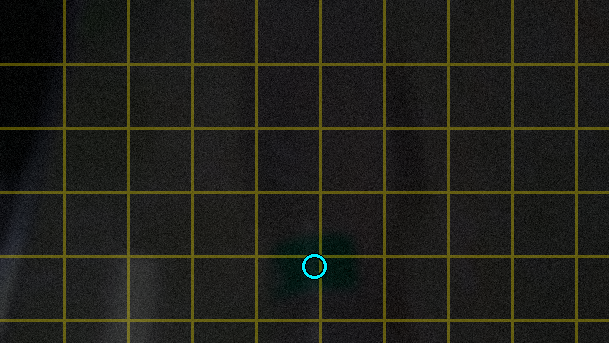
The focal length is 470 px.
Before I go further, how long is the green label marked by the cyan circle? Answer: Looks like 3.0 centimetres.
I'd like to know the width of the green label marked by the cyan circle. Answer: Close to 1.8 centimetres.
